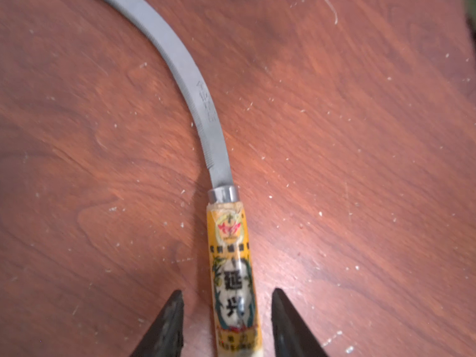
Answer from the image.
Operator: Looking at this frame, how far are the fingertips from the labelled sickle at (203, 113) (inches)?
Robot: 3.5 inches
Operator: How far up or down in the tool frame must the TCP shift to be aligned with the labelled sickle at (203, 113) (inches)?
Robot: up: 2.5 inches
